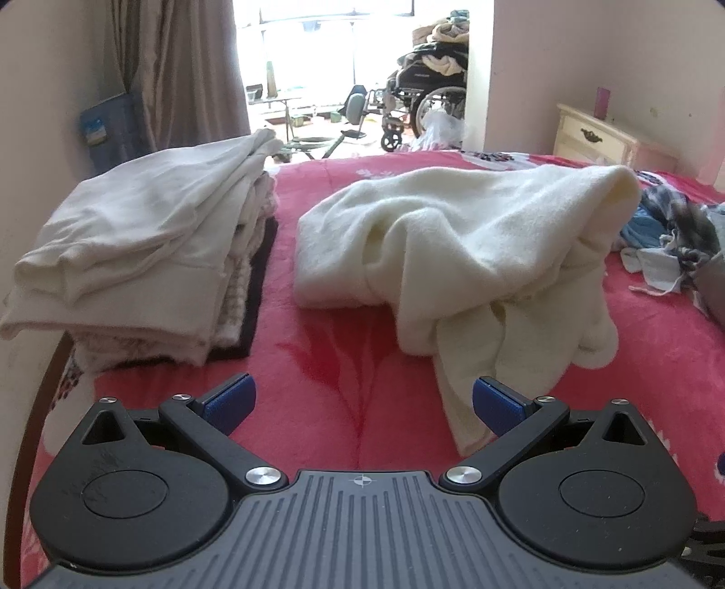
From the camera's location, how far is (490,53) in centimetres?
127.6

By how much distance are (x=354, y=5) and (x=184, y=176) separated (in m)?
3.103

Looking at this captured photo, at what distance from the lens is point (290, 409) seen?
0.916 ft

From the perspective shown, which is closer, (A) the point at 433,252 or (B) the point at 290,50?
(A) the point at 433,252

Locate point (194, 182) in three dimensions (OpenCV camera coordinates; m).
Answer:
(-0.166, -0.111, 0.289)

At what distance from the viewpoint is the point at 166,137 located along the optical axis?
1258 millimetres

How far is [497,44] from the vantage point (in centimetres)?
122.4

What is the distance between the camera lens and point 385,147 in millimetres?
2090

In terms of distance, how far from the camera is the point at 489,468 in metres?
0.065

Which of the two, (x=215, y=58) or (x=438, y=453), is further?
(x=215, y=58)

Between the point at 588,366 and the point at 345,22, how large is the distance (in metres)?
3.202

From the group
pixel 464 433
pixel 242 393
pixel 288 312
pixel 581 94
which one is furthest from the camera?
pixel 581 94

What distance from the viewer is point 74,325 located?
0.208m

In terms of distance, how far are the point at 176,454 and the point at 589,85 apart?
2.083m

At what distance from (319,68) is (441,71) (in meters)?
1.419

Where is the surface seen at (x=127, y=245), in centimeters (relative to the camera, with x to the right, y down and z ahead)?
(-18.6, -4.0, 21.7)

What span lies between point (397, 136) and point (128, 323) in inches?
86.02

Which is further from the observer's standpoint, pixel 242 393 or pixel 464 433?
pixel 464 433

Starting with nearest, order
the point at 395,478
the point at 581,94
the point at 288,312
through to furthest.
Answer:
the point at 395,478, the point at 288,312, the point at 581,94

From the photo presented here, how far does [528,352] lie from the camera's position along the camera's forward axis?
10.96 inches

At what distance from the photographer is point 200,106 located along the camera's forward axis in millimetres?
1194

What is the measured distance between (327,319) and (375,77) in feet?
9.612

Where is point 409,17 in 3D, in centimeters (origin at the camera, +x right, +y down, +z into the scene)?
(39.0, -251.8, 229.9)
